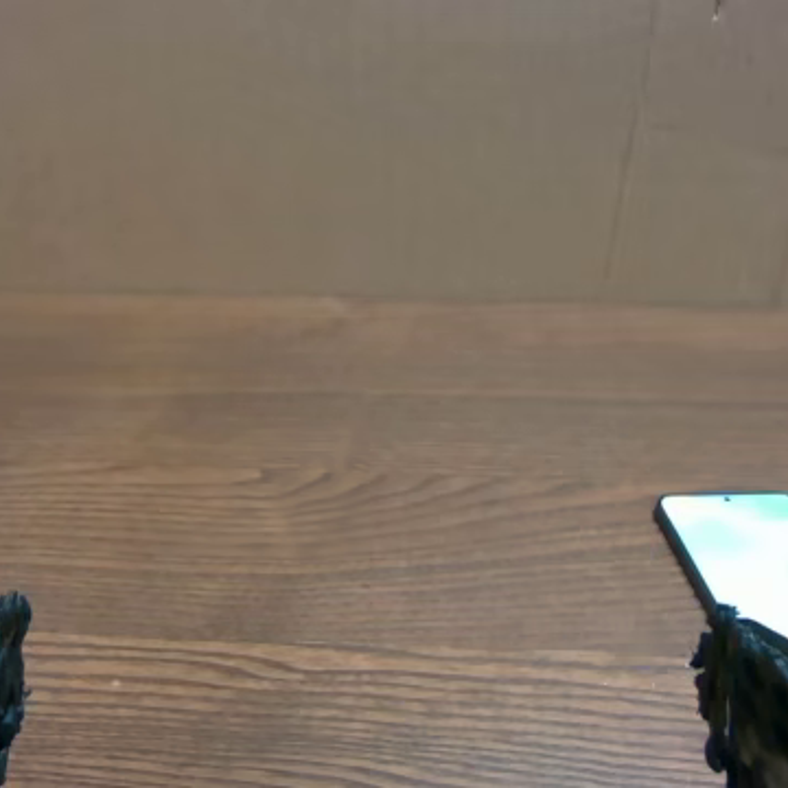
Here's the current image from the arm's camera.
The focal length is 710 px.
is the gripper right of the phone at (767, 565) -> no
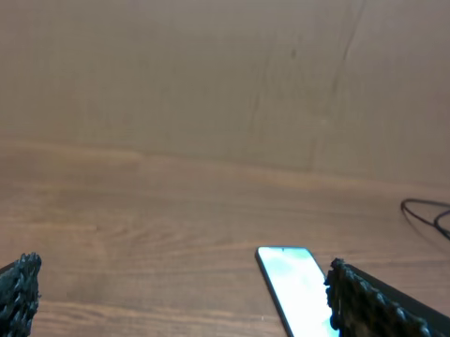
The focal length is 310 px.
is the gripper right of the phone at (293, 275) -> no
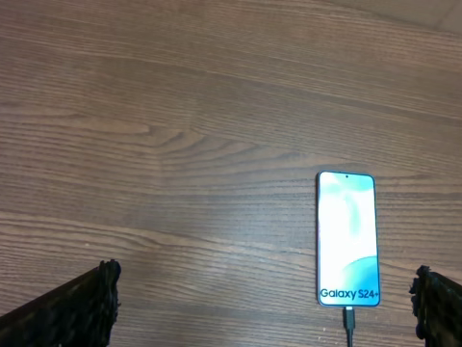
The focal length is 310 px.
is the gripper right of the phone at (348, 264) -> no
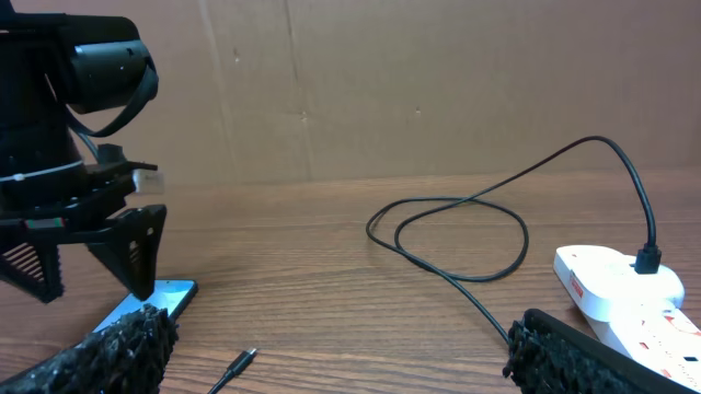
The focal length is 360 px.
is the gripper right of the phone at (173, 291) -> yes
